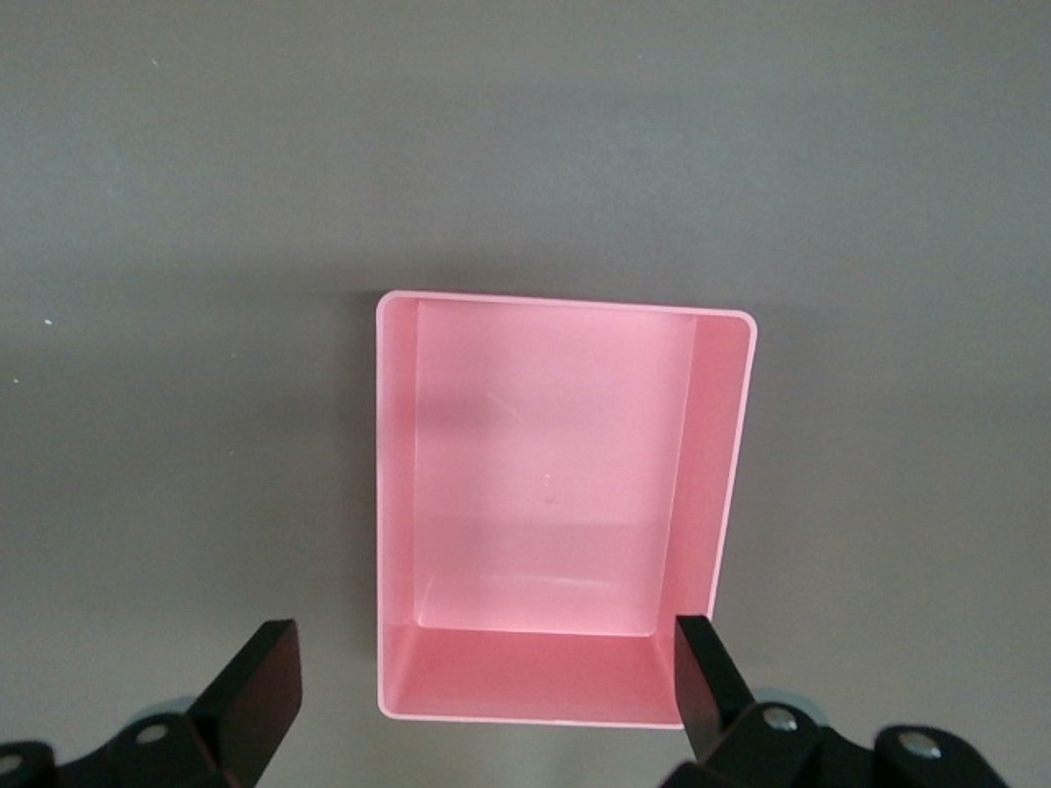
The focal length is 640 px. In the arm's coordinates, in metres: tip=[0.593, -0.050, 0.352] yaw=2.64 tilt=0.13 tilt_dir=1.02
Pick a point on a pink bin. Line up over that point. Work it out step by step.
Pink bin: at (560, 435)
Where the gripper would land: (513, 362)
Error right in the image ≈ 0.037 m
Error up in the image ≈ -0.062 m
Image right, in the arm's axes = (cos(yaw), sin(yaw)) = (cos(2.64), sin(2.64)) = (-0.877, 0.481)
Image up, in the arm's axes = (-sin(yaw), cos(yaw)) = (-0.481, -0.877)
Move = error right * image right + error up * image up = 0.037 * (-0.877, 0.481) + (-0.062) * (-0.481, -0.877) = (-0.003, 0.072) m
New position = tip + move = (0.593, -0.050) + (-0.003, 0.072) = (0.590, 0.022) m
Length of the move = sqrt((-0.003)^2 + 0.072^2) = 0.072 m
Lined up before the move (within 0.02 m)? 0.072 >= 0.02, so no
